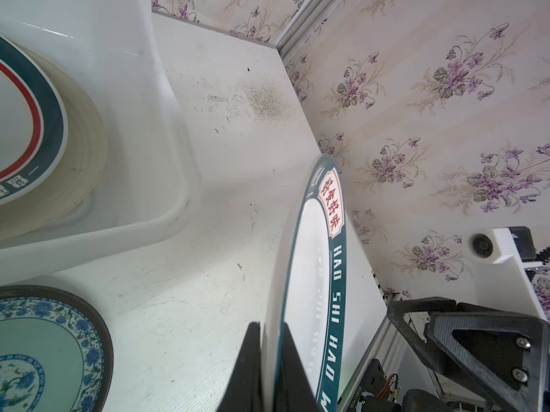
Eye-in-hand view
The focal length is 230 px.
- Find the distance between the spot at (x=372, y=183) and the camera. Tell me briefly.
- Looking through the camera, the spot at (x=372, y=183) is about 63.8cm away.
- Find the distance between the spot at (x=215, y=318) and the camera. Tell me briefly.
- Looking through the camera, the spot at (x=215, y=318) is about 31.0cm away.
- Find the distance between the spot at (x=214, y=294) and the camera. Tell me briefly.
- Looking through the camera, the spot at (x=214, y=294) is about 31.8cm away.
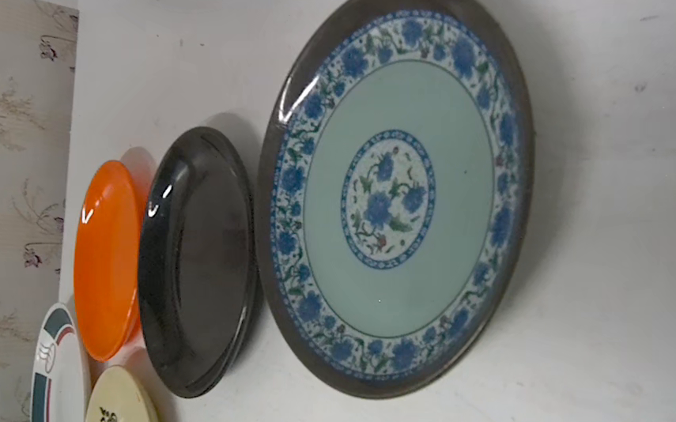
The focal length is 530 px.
- Find the distance between the spot at (x=319, y=136) and the camera. Tell me briefly.
- Looking through the camera, the spot at (x=319, y=136) is about 25.5cm away.
- Find the distance between the spot at (x=52, y=325) and the camera. Tell me briefly.
- Looking through the camera, the spot at (x=52, y=325) is about 54.7cm away.
- Find the distance between the spot at (x=390, y=134) and the camera. Tell me briefly.
- Looking through the camera, the spot at (x=390, y=134) is about 22.5cm away.
